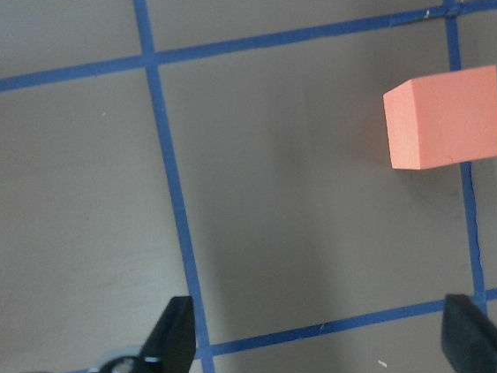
Input: Estimate the distance from the fingertips to the orange block.
Options: 18.2 centimetres | 11.8 centimetres
Output: 18.2 centimetres
